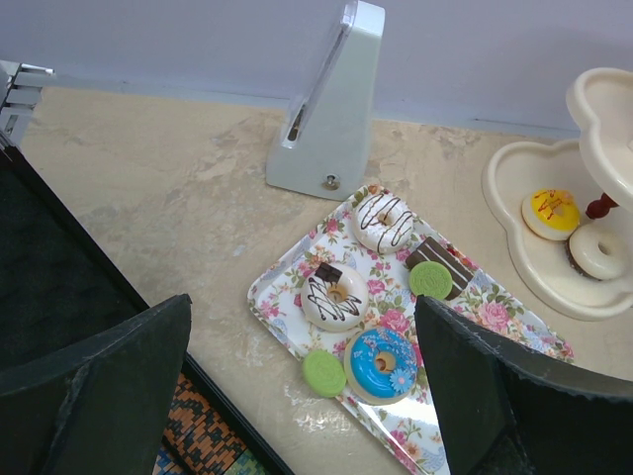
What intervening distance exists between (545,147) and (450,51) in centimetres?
19.1

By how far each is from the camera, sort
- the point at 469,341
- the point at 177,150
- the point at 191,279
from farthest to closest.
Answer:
the point at 177,150
the point at 191,279
the point at 469,341

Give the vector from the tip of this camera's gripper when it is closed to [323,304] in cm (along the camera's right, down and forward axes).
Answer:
(0.9, 3.6, 21.6)

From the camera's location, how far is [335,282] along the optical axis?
375 mm

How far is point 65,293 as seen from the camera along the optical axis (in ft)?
0.843

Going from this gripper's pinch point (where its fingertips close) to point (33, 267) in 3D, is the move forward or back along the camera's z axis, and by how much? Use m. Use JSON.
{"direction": "forward", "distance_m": 0.084}

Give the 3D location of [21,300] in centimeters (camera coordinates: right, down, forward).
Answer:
(-18.8, 3.7, 23.8)

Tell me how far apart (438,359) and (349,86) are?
0.876 feet

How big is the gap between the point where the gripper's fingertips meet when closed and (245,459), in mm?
207

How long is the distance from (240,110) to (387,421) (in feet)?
1.305

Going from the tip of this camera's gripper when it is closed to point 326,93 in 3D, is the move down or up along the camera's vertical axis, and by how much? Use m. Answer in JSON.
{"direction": "up", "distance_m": 0.153}

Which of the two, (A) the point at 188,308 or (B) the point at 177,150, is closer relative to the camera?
(A) the point at 188,308

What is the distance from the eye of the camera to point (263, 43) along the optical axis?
46.9 centimetres

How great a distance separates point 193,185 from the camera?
1.425ft

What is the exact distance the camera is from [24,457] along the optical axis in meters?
0.064

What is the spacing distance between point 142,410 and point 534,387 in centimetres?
9.8

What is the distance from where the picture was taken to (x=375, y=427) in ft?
1.150

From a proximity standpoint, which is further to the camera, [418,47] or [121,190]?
[418,47]

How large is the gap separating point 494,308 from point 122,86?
53.0cm

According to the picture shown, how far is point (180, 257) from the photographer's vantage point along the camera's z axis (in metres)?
0.395

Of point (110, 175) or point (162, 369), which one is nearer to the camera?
point (162, 369)

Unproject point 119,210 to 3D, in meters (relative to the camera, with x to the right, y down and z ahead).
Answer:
(-0.216, -0.032, 0.407)

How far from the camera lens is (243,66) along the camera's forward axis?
0.498 meters

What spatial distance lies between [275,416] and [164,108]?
0.380 metres

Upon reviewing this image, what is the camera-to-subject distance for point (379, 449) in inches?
13.65

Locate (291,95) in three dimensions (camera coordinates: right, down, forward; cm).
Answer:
(-4.4, -20.1, 53.4)

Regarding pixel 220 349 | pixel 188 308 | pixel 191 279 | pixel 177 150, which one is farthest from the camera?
pixel 177 150
